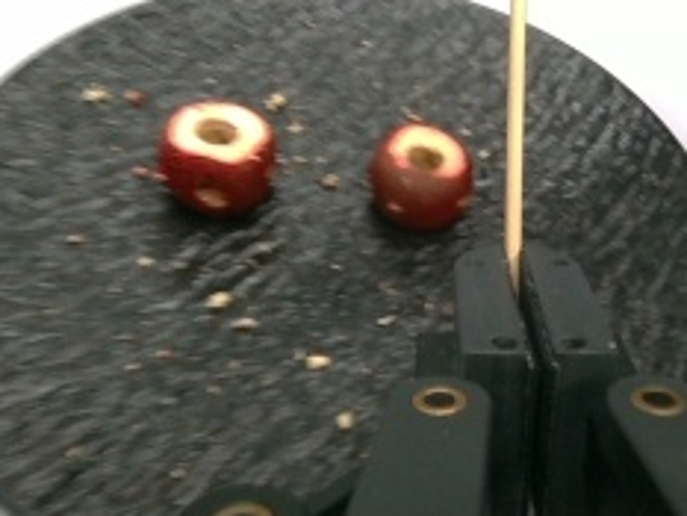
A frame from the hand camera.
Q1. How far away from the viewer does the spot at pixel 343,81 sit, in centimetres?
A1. 21.9 cm.

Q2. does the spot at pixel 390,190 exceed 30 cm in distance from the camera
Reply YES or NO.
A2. NO.

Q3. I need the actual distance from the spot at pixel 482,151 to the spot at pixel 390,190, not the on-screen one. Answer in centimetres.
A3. 4.5 cm.

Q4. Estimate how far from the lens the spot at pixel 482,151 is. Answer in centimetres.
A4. 20.3 cm.

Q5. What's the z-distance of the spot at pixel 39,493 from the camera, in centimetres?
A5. 12.4 cm.

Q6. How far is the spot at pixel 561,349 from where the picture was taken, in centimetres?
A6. 7.3 cm.

